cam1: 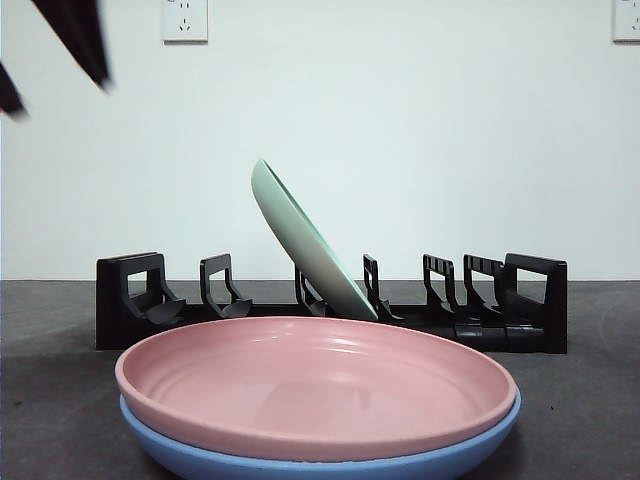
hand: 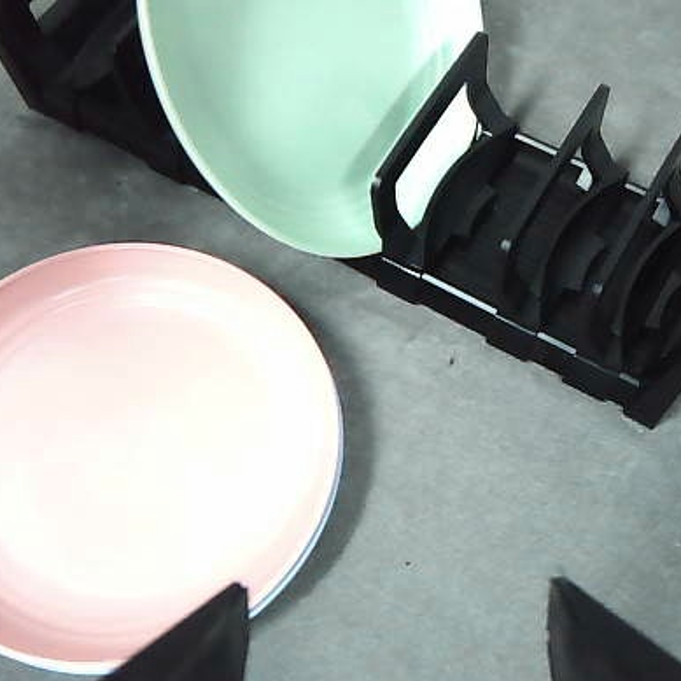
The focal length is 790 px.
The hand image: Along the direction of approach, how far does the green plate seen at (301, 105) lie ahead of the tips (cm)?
31.1

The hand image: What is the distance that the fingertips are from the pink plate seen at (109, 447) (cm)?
29.6

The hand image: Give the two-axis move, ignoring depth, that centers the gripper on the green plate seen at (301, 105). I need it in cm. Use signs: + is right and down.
(-4.5, -7.4)

